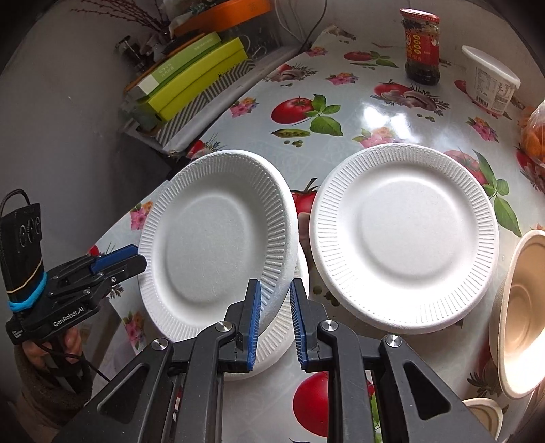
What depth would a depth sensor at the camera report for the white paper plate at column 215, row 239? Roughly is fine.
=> Along the camera's viewing axis, the white paper plate at column 215, row 239 is 16 centimeters out.
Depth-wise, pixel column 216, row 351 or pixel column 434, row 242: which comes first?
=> Between pixel column 216, row 351 and pixel column 434, row 242, the one more in the foreground is pixel column 216, row 351.
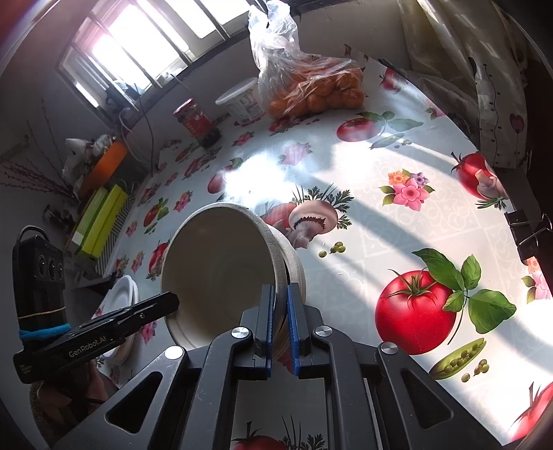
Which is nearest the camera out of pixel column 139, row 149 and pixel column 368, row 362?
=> Of pixel column 139, row 149 and pixel column 368, row 362, the shallower in depth is pixel column 368, row 362.
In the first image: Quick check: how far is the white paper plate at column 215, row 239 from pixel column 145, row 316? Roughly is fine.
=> The distance separating the white paper plate at column 215, row 239 and pixel column 145, row 316 is roughly 17 centimeters.
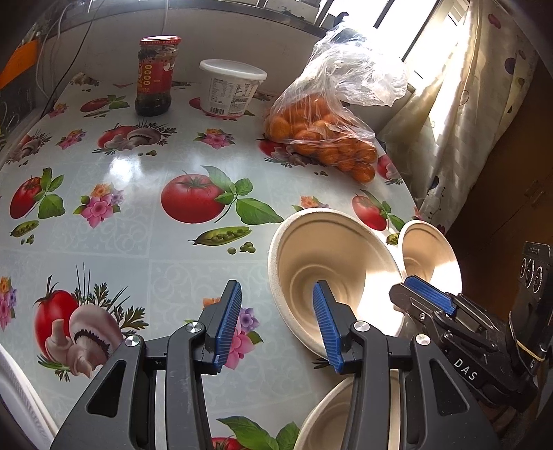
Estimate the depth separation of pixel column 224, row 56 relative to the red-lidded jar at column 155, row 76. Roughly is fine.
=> Along the optical axis, pixel column 224, row 56 is offset behind the red-lidded jar at column 155, row 76 by 12 centimeters.
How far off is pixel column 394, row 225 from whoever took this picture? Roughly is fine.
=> In this image, the depth of pixel column 394, row 225 is roughly 31 centimeters.
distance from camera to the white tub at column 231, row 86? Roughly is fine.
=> The white tub at column 231, row 86 appears at a camera distance of 27 centimeters.
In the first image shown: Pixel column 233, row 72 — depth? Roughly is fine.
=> Along the camera's viewing axis, pixel column 233, row 72 is 40 centimeters out.
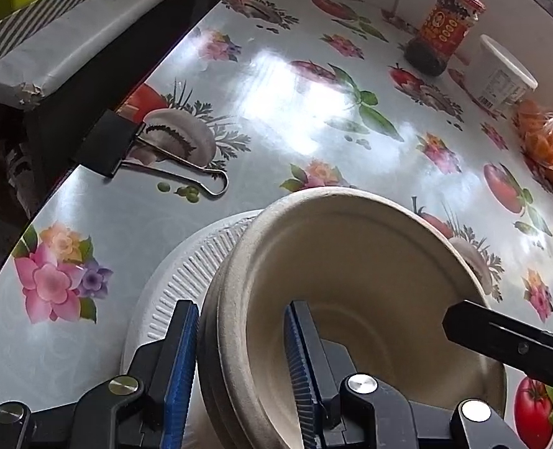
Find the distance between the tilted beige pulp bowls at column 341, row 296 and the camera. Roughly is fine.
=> Looking through the camera, the tilted beige pulp bowls at column 341, row 296 is about 17 centimeters away.
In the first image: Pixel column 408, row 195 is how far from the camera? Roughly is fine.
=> Measured from the camera, pixel column 408, row 195 is 16 centimeters away.
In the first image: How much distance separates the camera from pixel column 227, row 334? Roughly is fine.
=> From the lens, pixel column 227, row 334 is about 7 centimeters away.
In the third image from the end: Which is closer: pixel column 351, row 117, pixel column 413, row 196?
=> In the comparison between pixel column 351, row 117 and pixel column 413, row 196, the closer to the camera is pixel column 413, row 196.
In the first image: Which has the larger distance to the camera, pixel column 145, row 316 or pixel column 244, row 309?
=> Ranking pixel column 145, row 316 and pixel column 244, row 309 by depth, the farther comes out as pixel column 145, row 316.
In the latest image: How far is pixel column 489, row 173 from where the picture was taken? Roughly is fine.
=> The estimated depth of pixel column 489, row 173 from the camera is 39 centimeters.
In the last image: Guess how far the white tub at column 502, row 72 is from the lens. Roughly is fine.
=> Relative to the camera, the white tub at column 502, row 72 sits at a depth of 46 centimeters.
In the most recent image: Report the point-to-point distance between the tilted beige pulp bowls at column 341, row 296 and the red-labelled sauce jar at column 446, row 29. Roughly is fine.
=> The distance from the tilted beige pulp bowls at column 341, row 296 to the red-labelled sauce jar at column 446, row 29 is 44 centimeters.
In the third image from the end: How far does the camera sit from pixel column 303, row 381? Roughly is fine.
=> Along the camera's viewing axis, pixel column 303, row 381 is 14 centimeters out.
